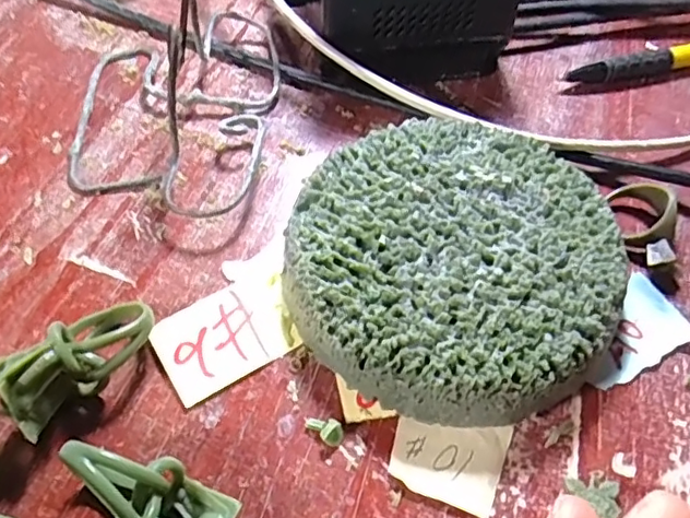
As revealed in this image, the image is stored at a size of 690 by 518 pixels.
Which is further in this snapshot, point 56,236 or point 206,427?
point 56,236

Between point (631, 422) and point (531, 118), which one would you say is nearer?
point (631, 422)

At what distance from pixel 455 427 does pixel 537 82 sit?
159 millimetres

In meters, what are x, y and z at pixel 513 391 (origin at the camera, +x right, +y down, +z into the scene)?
(0.046, 0.036, 0.169)

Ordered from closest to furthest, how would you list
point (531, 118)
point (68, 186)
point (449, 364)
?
point (449, 364)
point (68, 186)
point (531, 118)

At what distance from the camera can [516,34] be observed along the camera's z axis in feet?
0.92

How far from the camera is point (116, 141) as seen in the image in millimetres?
240

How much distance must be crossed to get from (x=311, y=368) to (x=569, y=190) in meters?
0.10

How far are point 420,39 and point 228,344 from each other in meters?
0.14

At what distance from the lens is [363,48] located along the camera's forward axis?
245mm

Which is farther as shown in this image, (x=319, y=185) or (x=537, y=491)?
(x=319, y=185)

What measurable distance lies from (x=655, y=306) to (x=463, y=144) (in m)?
0.08

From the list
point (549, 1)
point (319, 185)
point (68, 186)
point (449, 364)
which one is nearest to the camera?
point (449, 364)

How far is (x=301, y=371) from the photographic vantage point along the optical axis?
189mm

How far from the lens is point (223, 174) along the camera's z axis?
23.3 centimetres

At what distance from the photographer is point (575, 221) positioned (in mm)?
195

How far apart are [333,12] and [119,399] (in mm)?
155

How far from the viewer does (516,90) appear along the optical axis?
0.867 ft

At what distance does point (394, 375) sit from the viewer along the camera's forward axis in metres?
0.17

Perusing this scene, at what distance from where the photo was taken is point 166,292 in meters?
0.20

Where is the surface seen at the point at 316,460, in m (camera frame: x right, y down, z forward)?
(-0.008, 0.056, 0.174)

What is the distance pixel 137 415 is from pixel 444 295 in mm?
95

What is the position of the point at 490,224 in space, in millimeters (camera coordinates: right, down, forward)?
(45, -11, 192)
